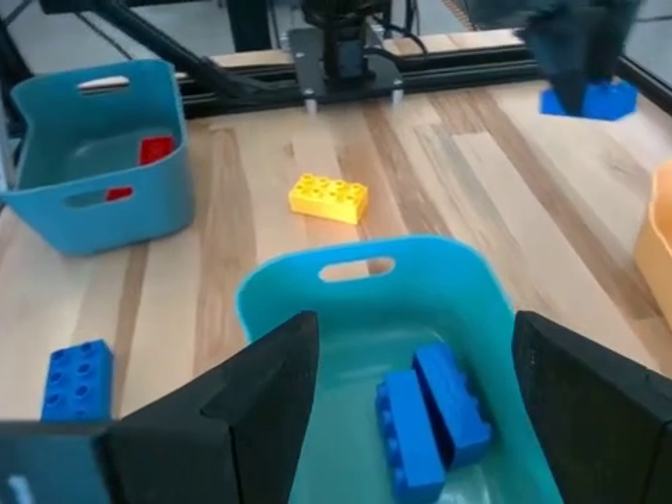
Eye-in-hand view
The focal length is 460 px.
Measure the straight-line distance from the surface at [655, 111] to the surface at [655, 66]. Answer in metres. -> Around 2.713 metres.
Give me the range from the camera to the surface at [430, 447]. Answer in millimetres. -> Around 229 millimetres.
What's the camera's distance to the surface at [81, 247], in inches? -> Around 15.0 inches.
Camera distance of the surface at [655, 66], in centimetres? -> Around 253.7 centimetres.
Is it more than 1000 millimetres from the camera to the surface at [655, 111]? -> No.
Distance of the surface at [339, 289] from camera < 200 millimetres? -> No.
